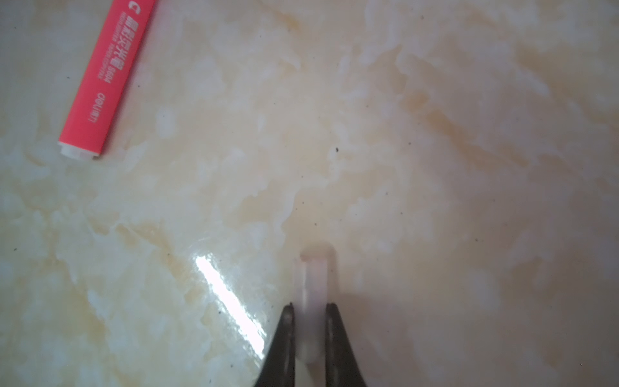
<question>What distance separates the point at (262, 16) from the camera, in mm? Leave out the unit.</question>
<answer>120</answer>
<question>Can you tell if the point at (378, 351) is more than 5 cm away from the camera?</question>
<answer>yes</answer>
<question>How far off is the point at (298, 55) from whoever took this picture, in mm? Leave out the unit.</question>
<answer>115</answer>
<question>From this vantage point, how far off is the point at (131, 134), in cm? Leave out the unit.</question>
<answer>12.0</answer>
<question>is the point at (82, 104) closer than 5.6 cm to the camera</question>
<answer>no</answer>
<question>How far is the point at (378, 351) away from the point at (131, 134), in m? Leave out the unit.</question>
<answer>0.163</answer>
